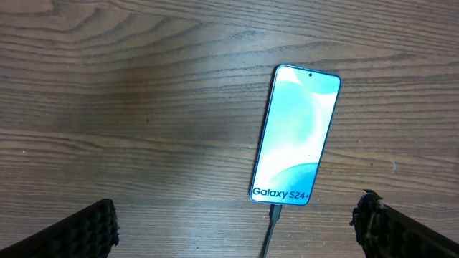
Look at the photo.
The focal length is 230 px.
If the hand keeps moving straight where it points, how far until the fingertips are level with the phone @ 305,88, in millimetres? 170
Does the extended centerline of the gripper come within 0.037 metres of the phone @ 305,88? no
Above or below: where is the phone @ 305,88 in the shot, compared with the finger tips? above
